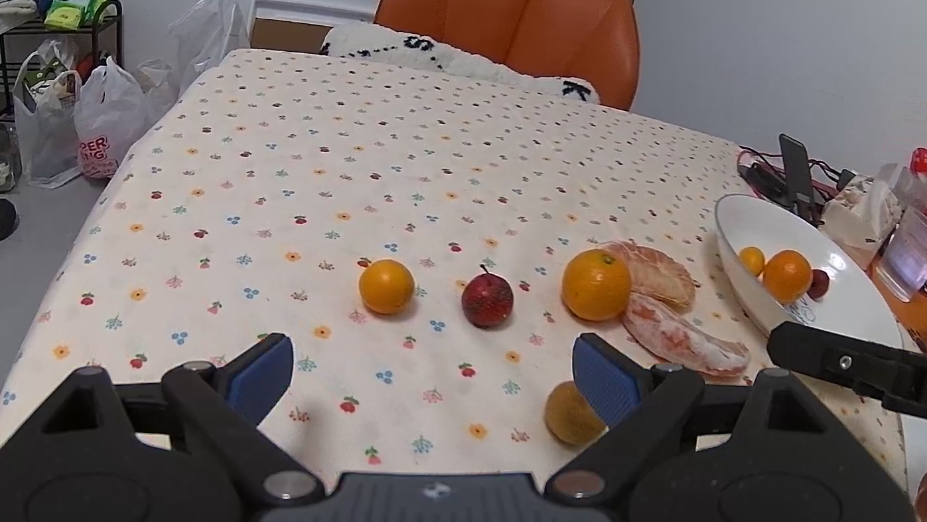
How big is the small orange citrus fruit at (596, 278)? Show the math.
Physical span ~ 3.8 cm
Endpoints: (596, 249), (596, 321)
Apparent span = 321 - 249 = 72 px
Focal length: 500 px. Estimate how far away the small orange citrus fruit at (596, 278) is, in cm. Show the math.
Depth = focal length * physical span / apparent span = 500 * 3.8 / 72 = 26.4 cm
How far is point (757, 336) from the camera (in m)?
0.279
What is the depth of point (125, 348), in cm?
17.3
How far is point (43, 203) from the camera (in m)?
1.196
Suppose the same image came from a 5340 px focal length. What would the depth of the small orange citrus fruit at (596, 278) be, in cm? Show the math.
Depth = focal length * physical span / apparent span = 5340 * 3.8 / 72 = 281.8 cm
